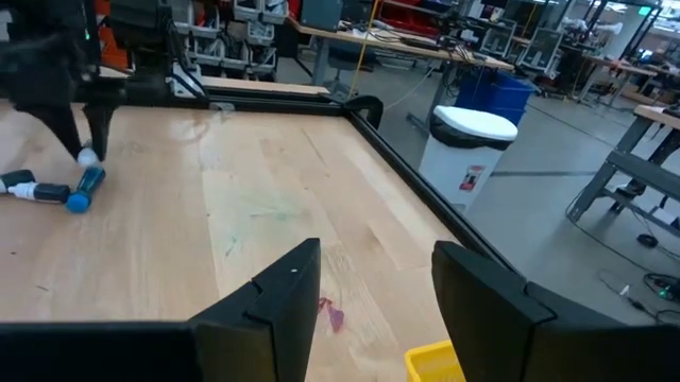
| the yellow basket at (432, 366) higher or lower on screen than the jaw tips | Lower |
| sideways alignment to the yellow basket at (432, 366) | Right by 5.4 cm |
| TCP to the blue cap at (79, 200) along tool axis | 22.3 cm |
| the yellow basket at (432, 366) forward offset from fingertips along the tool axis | 8.9 cm |
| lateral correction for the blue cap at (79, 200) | Left |
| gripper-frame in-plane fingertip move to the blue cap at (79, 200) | Left by 27.7 cm, then down by 7.1 cm |
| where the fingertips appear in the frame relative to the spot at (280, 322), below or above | Above |
